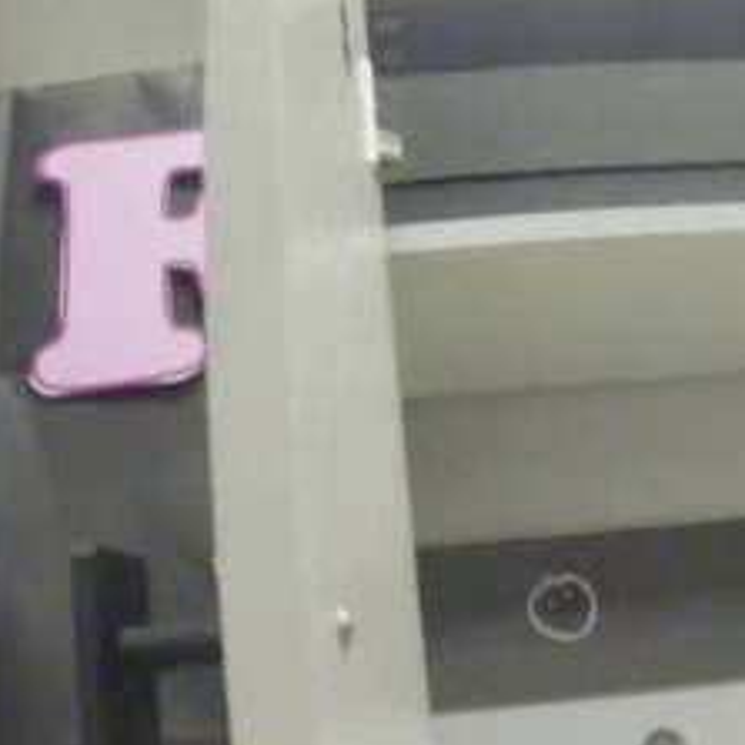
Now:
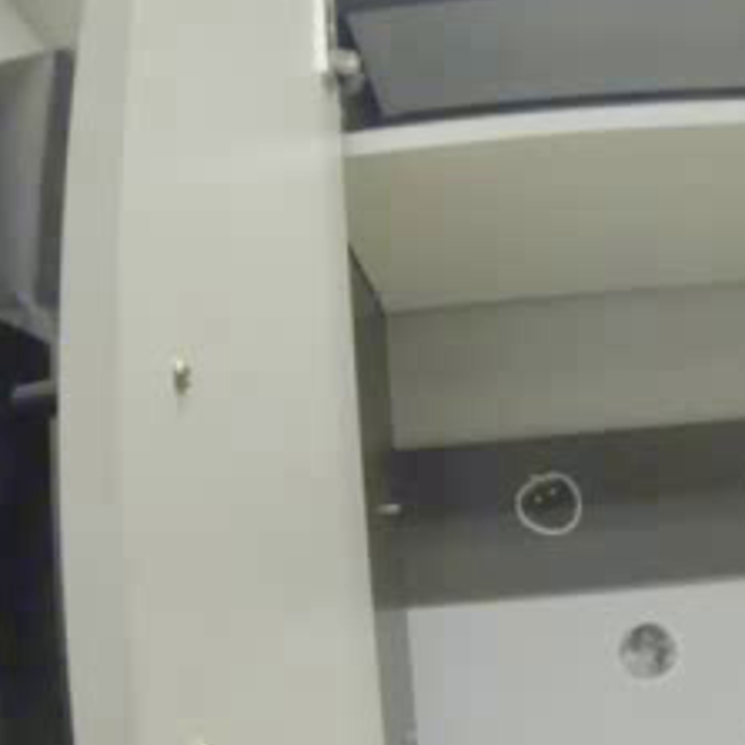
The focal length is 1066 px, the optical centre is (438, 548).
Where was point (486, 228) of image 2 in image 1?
[513, 315]
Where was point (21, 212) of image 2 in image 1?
out of view
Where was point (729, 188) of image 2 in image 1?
out of view
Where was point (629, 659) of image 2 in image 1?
out of view
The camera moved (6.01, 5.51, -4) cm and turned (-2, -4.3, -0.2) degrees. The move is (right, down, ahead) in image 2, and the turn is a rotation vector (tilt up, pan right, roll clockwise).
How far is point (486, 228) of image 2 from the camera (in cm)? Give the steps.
Same point in image 1: (513, 315)
Lens distortion: too large to triangulate
Depth by eye ≈ 60.7 cm
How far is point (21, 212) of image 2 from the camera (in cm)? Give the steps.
Same point in image 1: out of view, so can't triangulate
Depth by eye ≈ 110.0 cm
